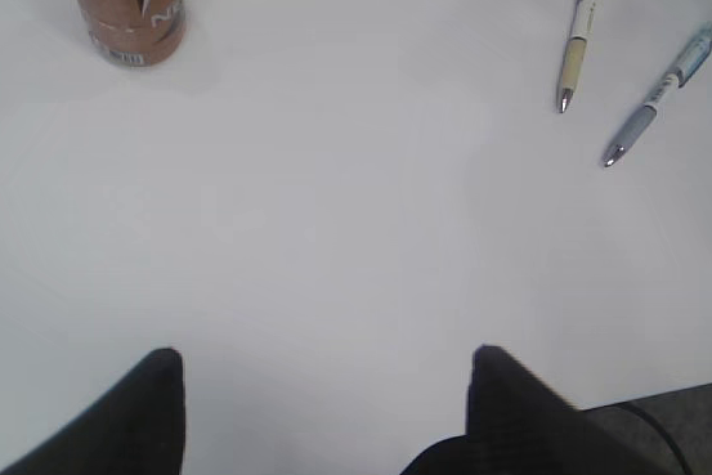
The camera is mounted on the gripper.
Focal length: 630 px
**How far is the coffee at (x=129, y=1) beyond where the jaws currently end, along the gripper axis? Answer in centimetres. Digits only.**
22.6

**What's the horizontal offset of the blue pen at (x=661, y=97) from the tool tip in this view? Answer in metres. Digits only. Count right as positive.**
+0.243

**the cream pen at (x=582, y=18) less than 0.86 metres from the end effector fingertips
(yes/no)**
Yes.

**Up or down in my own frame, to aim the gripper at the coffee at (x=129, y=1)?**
up

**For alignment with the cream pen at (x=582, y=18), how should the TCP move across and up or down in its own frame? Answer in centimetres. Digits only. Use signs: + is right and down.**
[+18.4, -4.8]

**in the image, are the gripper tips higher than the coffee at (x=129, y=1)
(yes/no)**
No.

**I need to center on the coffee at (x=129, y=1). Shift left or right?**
left

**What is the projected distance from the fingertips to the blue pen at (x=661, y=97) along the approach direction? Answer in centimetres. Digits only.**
36.2

